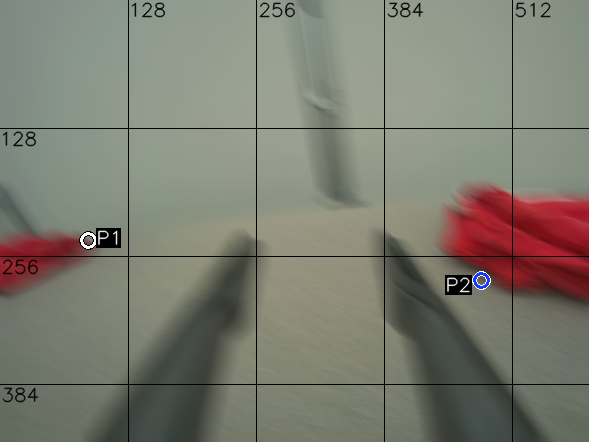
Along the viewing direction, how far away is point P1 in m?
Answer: 0.487 m.
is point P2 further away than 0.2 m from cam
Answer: Yes.
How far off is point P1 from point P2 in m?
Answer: 0.544 m.
